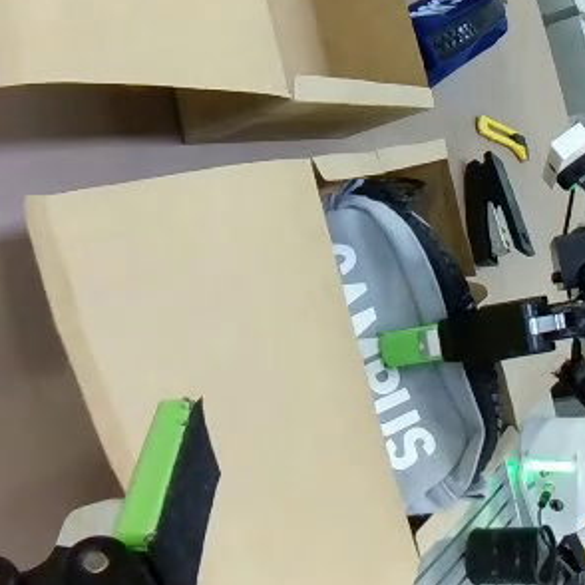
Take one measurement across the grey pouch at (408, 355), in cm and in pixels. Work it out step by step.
True span ≈ 20.6 cm
Edge pixels: (357, 194), (455, 499)
Apparent span = √((455 - 357)² + (499 - 194)²) = 320 px
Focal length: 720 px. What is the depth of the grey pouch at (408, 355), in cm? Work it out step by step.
Distance from the camera = focal length · true span / apparent span = 720 · 20.6 / 320 = 46.4 cm
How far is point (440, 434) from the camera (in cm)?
44.4
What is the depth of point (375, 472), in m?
0.366
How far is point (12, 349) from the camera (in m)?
0.308
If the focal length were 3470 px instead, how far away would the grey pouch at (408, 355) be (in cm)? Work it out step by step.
Distance from the camera = focal length · true span / apparent span = 3470 · 20.6 / 320 = 223.4 cm
